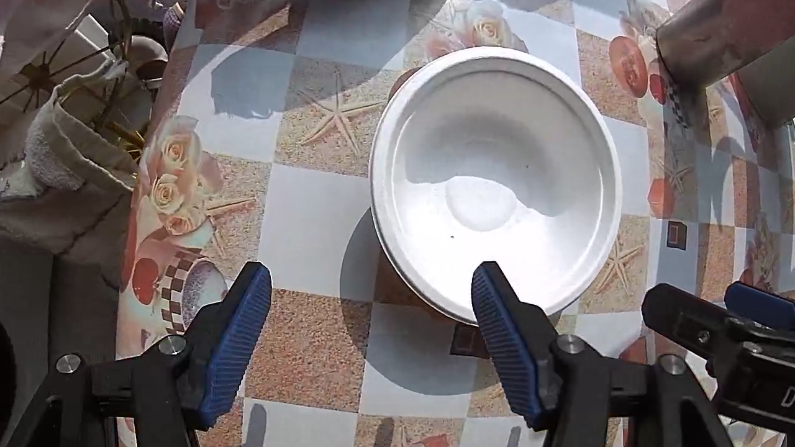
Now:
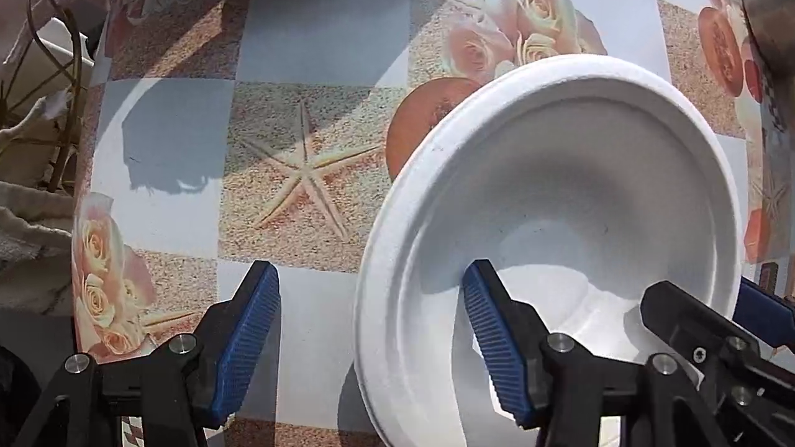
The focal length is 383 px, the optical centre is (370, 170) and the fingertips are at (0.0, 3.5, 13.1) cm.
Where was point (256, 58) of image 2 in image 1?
[310, 43]
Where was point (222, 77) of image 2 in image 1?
[287, 51]
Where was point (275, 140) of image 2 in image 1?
[319, 93]
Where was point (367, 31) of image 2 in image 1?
[380, 36]
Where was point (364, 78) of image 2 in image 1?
[376, 63]
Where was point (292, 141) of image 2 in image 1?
[330, 94]
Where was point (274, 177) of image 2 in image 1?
[316, 115]
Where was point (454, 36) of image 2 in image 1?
[432, 43]
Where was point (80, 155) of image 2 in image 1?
[166, 93]
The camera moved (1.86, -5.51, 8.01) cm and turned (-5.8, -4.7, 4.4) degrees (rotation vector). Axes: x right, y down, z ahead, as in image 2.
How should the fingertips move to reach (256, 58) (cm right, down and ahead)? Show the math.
Same point in image 1: (310, 43)
Lens distortion: small
With the camera's turn undone = (310, 43) rotated by (5.8, 4.7, -4.4) degrees = (329, 4)
Shift in x = 329 - 256 = 73 px
Pixels from centre = 329 - 370 = -41 px
Depth = (focal length × move right - pixels from centre × move ahead) / shift = (383 × 1.86 - (-41) × 8.01) / 73 = (712.38 - (-328.41)) / 73 = 1040.79 / 73 = 14.3 cm
Right of the camera ≈ -4.5 cm
Down from the camera ≈ -4.4 cm
Offset = (right, down, depth) - fingertips = (-4.5, -4.4, 14.3) - (0.0, 3.5, 13.1) = (-4.5, -7.9, 1.2) cm
Between the fingers? no
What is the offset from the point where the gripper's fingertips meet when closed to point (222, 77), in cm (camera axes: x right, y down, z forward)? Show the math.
Same point in image 1: (287, 51)
Lens distortion: small
With the camera's turn undone = (287, 51) rotated by (5.8, 4.7, -4.4) degrees = (306, 15)
Shift in x = 306 - 222 = 84 px
Pixels from centre = 306 - 370 = -64 px
Depth = (focal length × move right - pixels from centre × move ahead) / shift = (383 × 1.86 - (-64) × 8.01) / 84 = (712.38 - (-512.64)) / 84 = 1225.02 / 84 = 14.6 cm
Right of the camera ≈ -6.0 cm
Down from the camera ≈ -3.8 cm
Offset = (right, down, depth) - fingertips = (-6.0, -3.8, 14.6) - (0.0, 3.5, 13.1) = (-6.0, -7.3, 1.5) cm
Between the fingers? no
